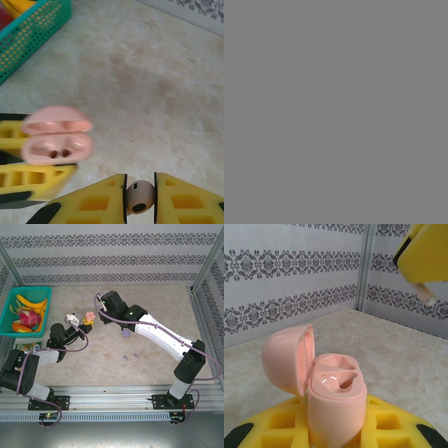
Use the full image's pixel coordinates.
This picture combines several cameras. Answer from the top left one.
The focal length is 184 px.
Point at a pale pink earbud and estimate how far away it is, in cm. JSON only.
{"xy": [139, 198], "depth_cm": 8.0}
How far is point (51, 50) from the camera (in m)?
0.445
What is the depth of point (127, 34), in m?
0.469
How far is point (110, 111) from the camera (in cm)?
38.5
